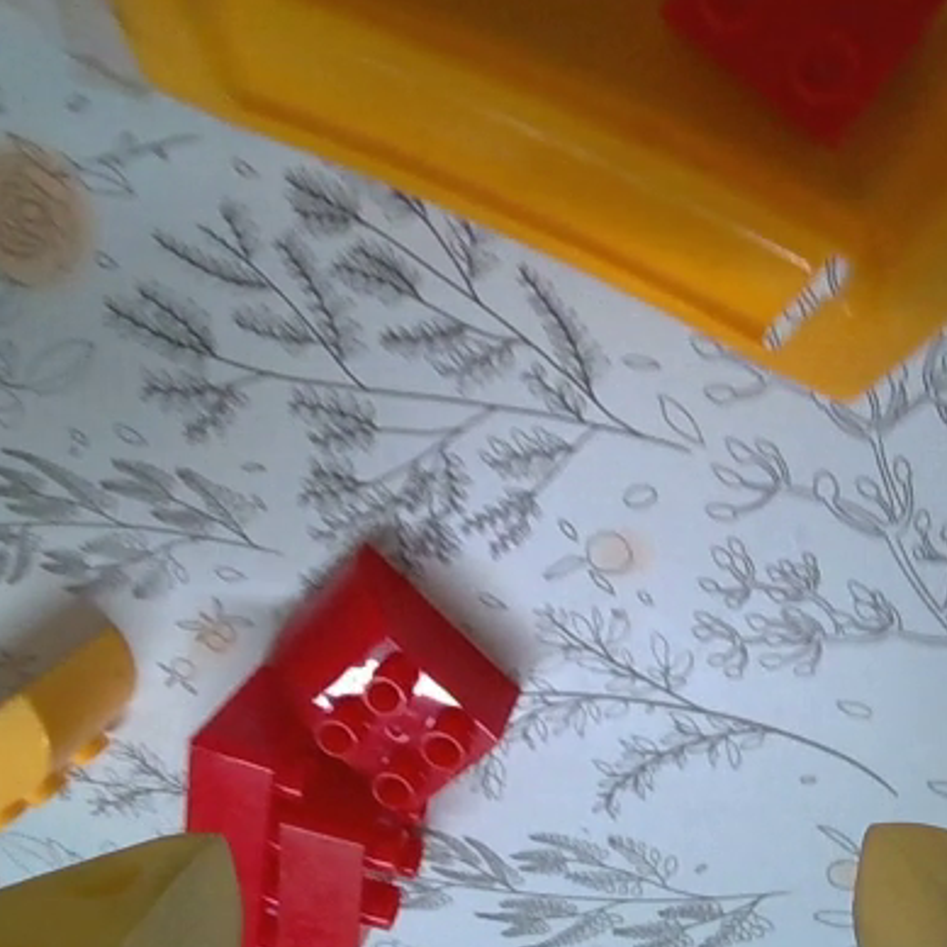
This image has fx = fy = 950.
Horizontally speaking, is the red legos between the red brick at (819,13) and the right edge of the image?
no
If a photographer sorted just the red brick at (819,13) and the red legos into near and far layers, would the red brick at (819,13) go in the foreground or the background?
the foreground
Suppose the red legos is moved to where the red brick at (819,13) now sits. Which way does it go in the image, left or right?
right
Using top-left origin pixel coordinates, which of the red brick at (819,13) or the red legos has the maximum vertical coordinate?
the red legos
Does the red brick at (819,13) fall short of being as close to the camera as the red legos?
no
